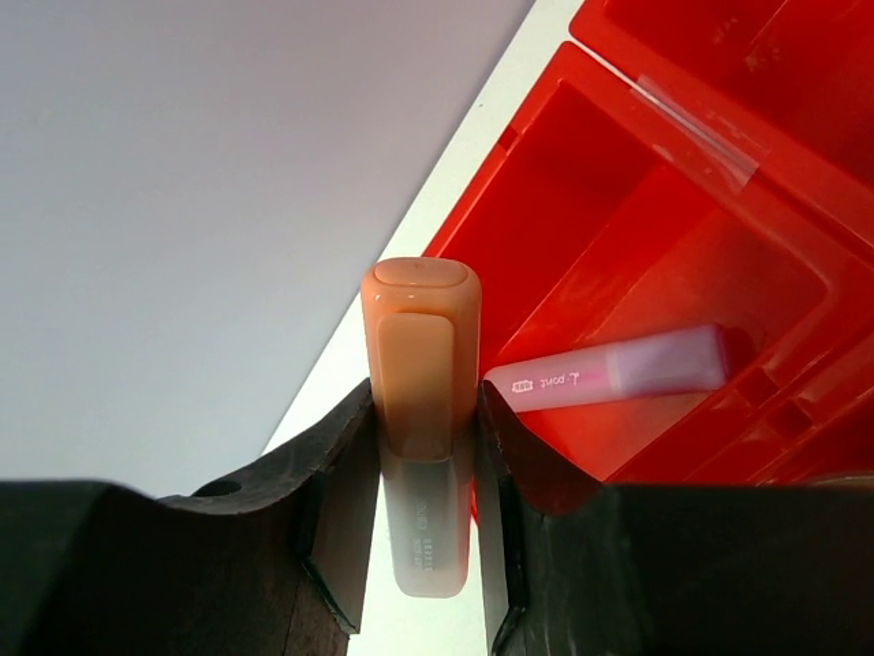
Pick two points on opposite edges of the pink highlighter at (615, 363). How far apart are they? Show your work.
True size ≈ 2.4 cm
Endpoints: (613, 342), (620, 401)
Apparent size = √((620 − 613)² + (401 − 342)²) = 59 px
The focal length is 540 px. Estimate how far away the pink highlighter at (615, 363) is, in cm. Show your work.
Distance from the camera = focal length × true size / apparent size = 540 × 2.4 / 59 = 22.0 cm
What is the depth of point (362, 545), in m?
0.113
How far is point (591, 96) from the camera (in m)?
0.161
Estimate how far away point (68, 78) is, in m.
0.216
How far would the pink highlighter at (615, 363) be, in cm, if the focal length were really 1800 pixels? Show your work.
Distance from the camera = focal length × true size / apparent size = 1800 × 2.4 / 59 = 73.2 cm
